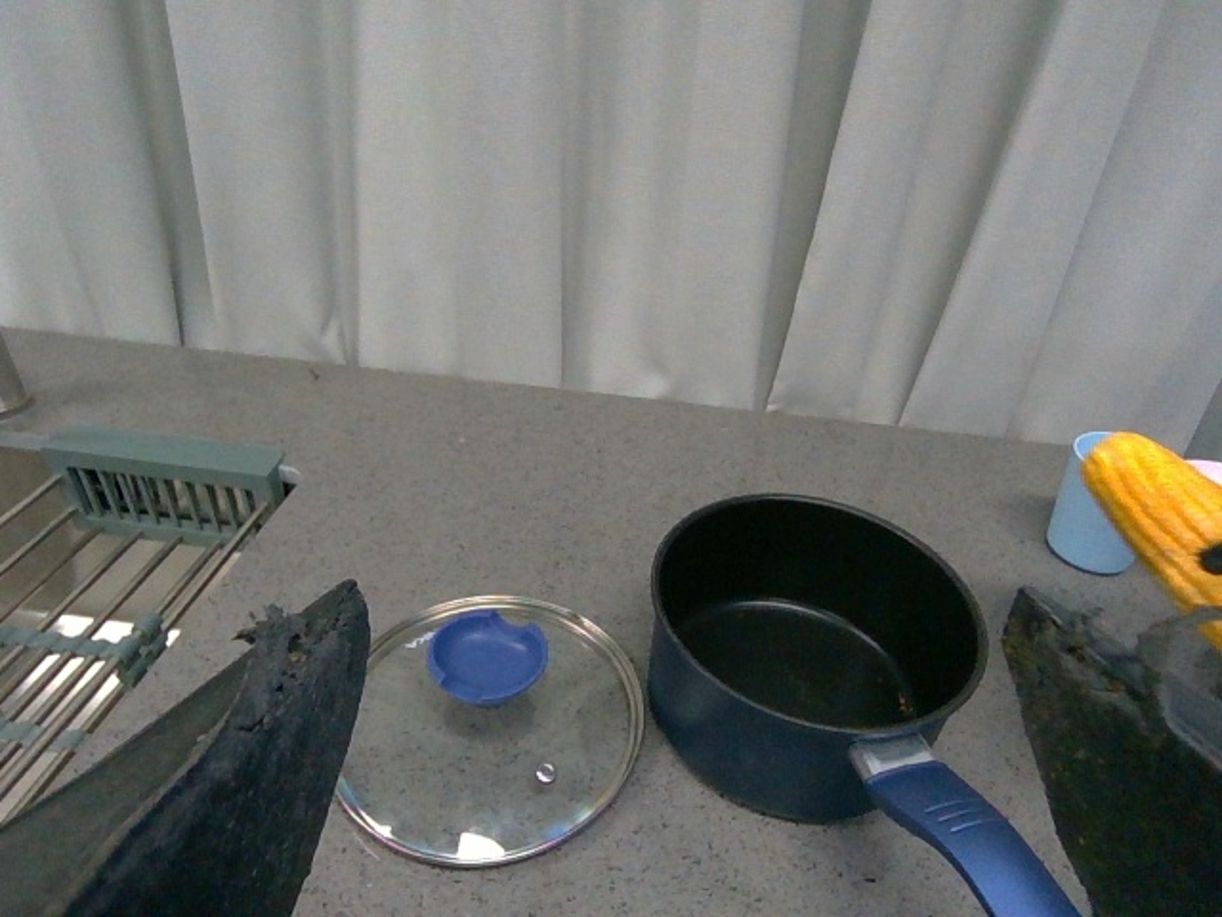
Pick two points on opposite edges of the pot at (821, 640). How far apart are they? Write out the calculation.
True span ≈ 15.3 cm
Edges: (827, 823), (942, 560)
Apparent span = √((942 - 827)² + (823 - 560)²) = 287 px
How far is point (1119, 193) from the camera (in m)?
0.591
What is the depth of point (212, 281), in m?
0.723
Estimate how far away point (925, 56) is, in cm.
53.7
